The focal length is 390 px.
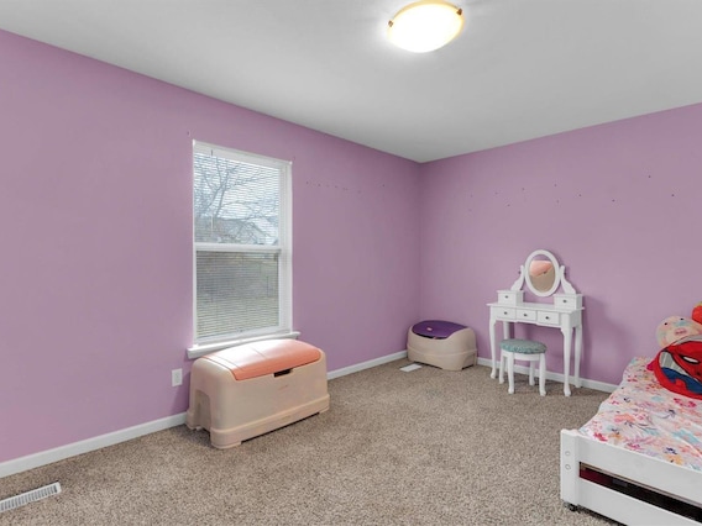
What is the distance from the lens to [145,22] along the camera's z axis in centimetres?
204

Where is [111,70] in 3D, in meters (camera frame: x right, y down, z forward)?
(-1.51, -1.21, 2.49)

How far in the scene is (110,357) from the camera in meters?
2.51

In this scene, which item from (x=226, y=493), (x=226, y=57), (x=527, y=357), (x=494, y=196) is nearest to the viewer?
(x=226, y=493)

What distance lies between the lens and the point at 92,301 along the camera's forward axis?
2.44 meters

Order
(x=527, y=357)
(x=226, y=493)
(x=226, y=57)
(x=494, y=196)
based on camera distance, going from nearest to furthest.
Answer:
(x=226, y=493)
(x=226, y=57)
(x=527, y=357)
(x=494, y=196)

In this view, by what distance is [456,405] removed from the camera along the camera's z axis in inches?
124

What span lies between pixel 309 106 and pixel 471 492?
2835mm

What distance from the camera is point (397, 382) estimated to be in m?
3.76

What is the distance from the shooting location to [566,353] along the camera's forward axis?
11.0 ft

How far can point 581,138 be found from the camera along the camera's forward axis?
11.7 ft

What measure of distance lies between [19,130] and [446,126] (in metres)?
3.08

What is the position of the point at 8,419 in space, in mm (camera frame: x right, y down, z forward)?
(-1877, 856, 2167)

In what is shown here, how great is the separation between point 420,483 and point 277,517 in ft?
2.48

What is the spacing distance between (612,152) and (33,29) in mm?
4190

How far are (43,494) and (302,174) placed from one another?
9.09 feet

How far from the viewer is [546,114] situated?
3.24m

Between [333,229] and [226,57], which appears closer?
[226,57]

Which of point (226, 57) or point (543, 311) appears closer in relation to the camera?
point (226, 57)

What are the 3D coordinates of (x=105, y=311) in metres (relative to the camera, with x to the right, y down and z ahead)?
(-1.54, 0.31, 2.49)

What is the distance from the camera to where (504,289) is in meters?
4.11

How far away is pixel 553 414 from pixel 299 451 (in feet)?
6.27

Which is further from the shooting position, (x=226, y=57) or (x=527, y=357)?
(x=527, y=357)
